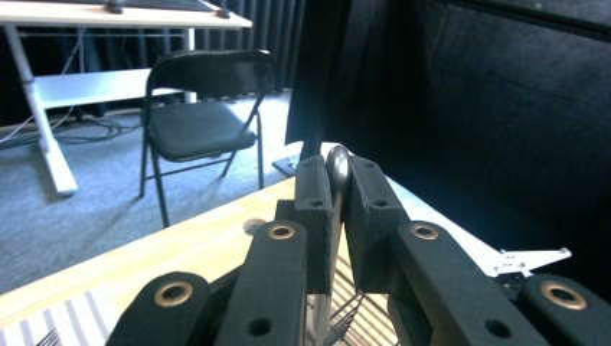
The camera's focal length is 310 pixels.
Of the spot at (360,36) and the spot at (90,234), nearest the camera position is the spot at (90,234).
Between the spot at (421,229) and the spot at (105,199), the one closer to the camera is the spot at (421,229).
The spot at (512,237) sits 4.1 ft from the camera.
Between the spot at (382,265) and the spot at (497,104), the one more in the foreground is the spot at (382,265).
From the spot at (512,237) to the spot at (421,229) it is 4.8 ft.
